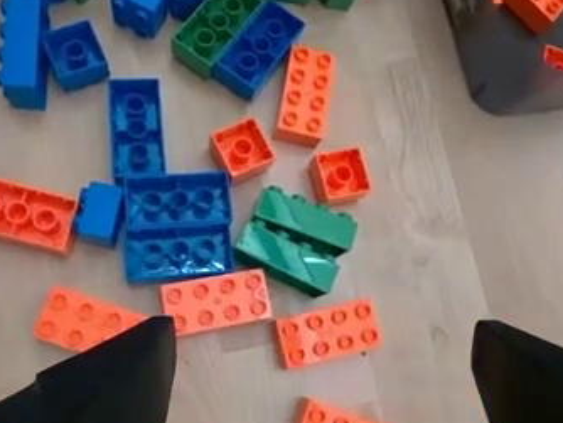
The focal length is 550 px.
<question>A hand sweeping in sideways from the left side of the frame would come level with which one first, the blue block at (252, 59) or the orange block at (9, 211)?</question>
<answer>the orange block</answer>
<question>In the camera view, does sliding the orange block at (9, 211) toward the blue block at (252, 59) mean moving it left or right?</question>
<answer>right</answer>
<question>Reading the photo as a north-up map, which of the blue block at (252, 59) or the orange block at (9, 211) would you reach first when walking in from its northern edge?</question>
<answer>the blue block</answer>
